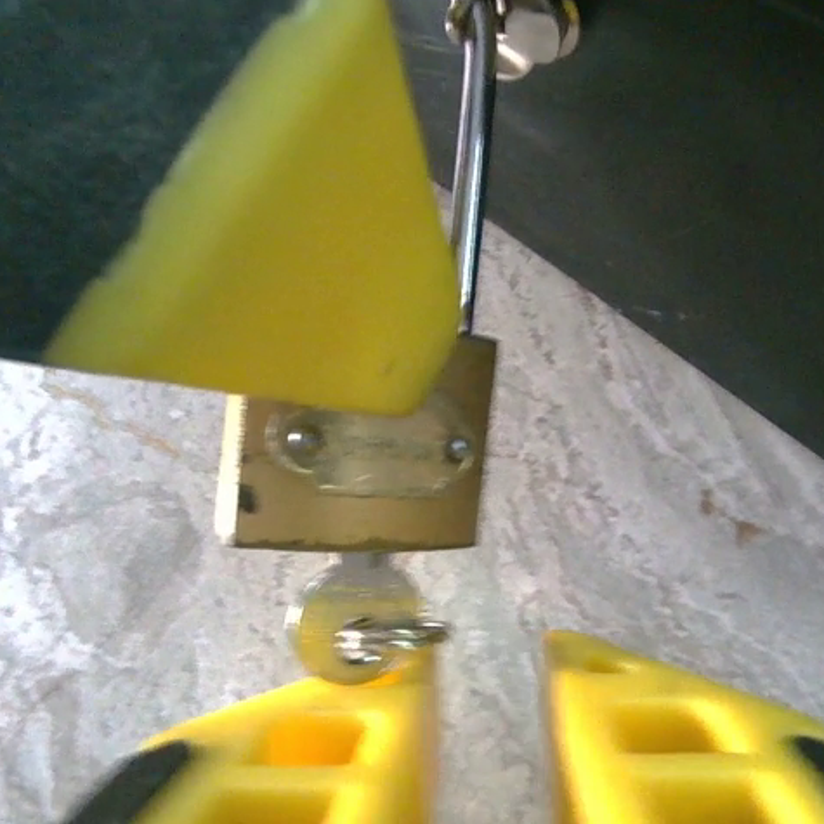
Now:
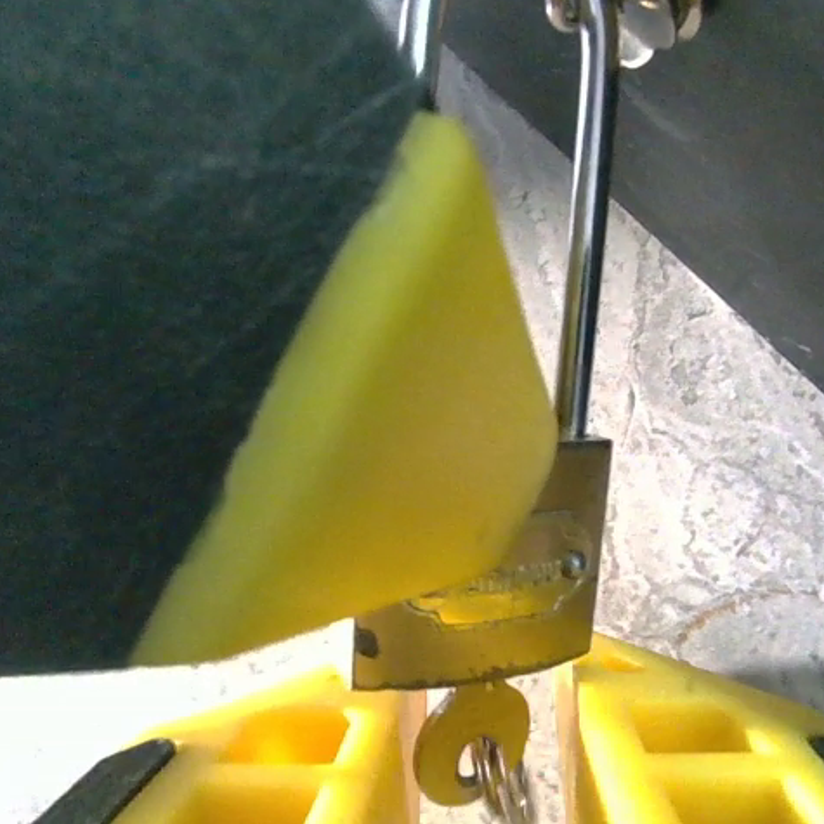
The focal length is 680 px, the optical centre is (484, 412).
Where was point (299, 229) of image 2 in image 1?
moved
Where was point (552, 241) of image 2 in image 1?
hidden
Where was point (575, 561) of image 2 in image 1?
moved
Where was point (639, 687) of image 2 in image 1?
on the gripper
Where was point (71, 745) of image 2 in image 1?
out of view
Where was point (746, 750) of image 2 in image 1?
on the gripper
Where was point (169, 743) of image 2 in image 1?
on the gripper
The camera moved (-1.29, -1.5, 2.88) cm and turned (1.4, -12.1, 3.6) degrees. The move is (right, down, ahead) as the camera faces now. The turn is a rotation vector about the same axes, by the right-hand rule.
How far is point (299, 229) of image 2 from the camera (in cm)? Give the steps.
Match in image 1: it moved, so can't triangulate
Depth ≈ 3.6 cm
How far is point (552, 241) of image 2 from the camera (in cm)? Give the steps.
Match in image 1: hidden, so can't triangulate
Depth ≈ 13.1 cm
